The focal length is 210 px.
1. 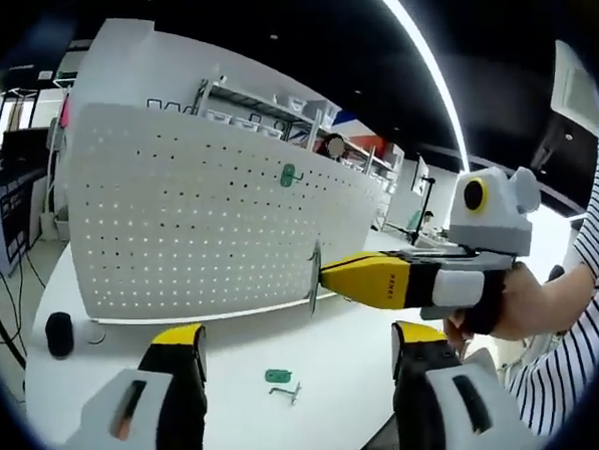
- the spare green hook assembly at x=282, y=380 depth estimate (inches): 11.5
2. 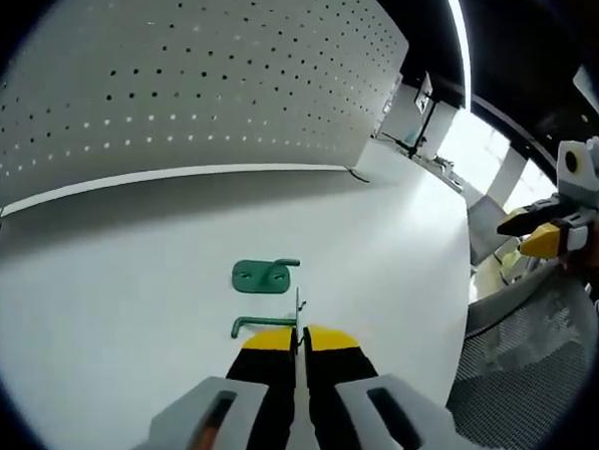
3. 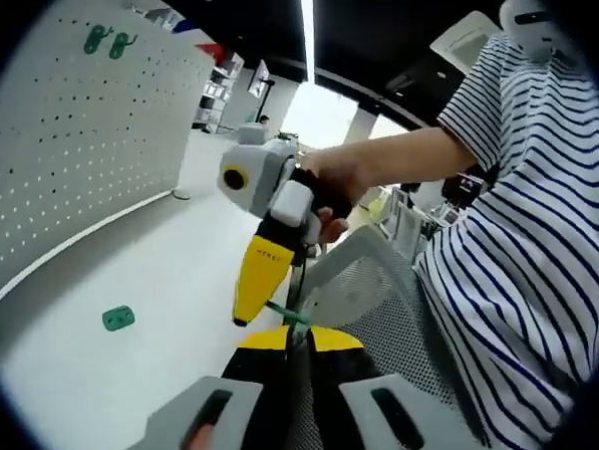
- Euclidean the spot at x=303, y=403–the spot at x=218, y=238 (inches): 13.5
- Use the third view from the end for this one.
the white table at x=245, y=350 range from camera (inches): 13.5
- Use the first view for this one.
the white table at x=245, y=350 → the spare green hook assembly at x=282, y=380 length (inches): 3.7
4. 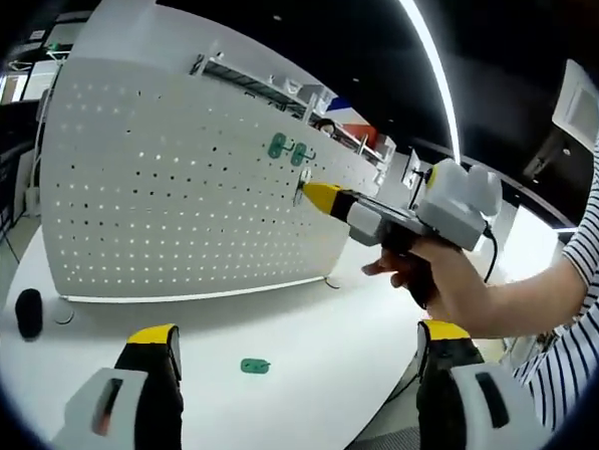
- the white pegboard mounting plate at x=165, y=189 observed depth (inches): 9.9
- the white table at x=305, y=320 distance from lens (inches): 17.3
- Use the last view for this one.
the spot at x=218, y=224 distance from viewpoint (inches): 13.2
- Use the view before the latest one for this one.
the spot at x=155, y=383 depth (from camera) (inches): 5.2
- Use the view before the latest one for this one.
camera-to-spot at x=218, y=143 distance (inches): 56.0
